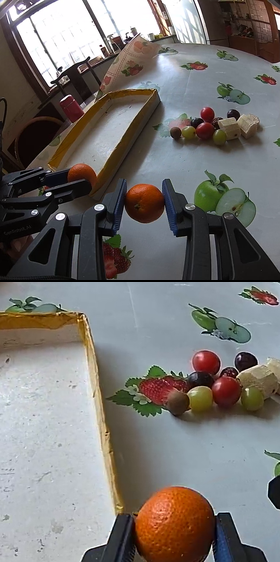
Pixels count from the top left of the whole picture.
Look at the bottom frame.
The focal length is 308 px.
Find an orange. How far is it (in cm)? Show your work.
Location: (174, 536)
Opposite edges: (135, 531), (215, 531)
Size in pixels = 215 - 135 = 80 px
True size ≈ 2.9 cm
Distance = focal length · true size / size in pixels = 308 · 2.9 / 80 = 11.2 cm
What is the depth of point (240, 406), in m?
0.294
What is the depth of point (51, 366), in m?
0.273
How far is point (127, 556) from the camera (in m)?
0.096
